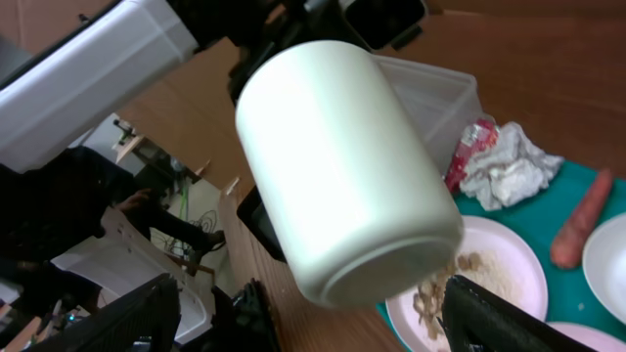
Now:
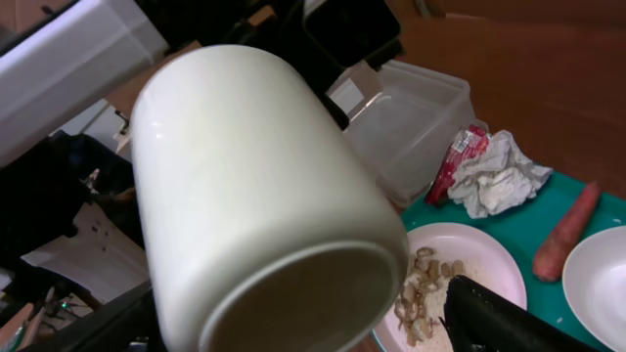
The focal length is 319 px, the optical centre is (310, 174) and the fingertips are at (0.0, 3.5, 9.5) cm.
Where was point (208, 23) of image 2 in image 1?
[233, 22]
